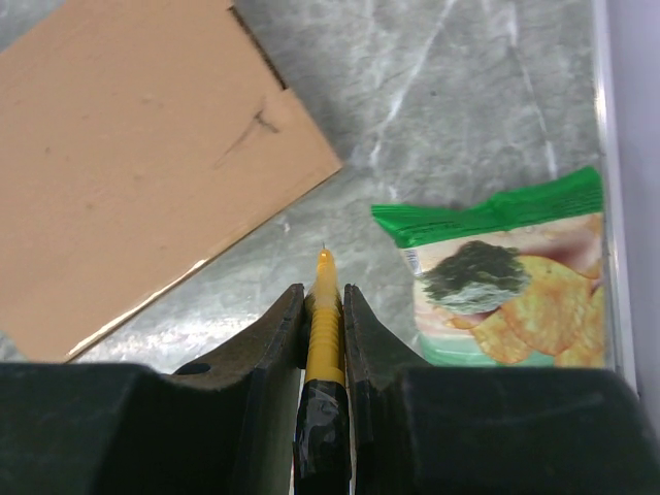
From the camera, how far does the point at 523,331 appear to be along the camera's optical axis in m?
0.250

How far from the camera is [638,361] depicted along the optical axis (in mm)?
372

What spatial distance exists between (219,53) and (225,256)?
15.6 centimetres

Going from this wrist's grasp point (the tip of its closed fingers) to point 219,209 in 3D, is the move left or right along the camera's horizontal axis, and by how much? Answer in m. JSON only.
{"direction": "left", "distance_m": 0.073}

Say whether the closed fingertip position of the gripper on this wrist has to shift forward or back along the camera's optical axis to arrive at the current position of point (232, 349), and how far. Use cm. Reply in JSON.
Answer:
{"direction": "back", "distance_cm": 6.2}

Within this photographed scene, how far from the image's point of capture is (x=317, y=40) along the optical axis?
0.311m

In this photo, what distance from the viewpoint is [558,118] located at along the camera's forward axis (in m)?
0.322

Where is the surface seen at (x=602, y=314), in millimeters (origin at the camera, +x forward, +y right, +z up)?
(273, 180, -47)

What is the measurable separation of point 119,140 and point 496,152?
27.7cm

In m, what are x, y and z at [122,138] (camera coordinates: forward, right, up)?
(0.260, -0.139, 0.069)

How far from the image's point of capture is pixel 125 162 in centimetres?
26.2

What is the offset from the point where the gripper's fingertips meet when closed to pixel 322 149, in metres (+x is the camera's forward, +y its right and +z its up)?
(0.113, -0.005, 0.081)

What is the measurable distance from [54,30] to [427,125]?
26.1cm

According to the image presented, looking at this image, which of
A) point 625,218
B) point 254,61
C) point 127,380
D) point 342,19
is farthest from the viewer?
point 625,218

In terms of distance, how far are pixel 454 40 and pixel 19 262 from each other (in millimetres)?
352

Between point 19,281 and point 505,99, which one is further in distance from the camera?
point 505,99

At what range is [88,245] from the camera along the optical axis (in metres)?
0.270

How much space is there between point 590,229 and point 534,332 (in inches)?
3.36

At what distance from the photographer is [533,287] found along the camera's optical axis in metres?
0.254

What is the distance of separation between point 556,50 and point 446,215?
16.5cm

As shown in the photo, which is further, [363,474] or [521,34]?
[521,34]

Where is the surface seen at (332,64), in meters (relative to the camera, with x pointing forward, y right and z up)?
(0.314, -0.004, 0.140)

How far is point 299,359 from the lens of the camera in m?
0.111

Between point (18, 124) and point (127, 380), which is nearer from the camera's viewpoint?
point (127, 380)

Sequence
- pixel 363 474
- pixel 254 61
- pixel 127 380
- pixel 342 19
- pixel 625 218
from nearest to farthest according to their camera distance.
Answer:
1. pixel 127 380
2. pixel 363 474
3. pixel 254 61
4. pixel 342 19
5. pixel 625 218

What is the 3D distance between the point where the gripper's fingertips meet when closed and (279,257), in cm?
19.3

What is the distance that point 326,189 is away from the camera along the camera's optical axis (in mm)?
329
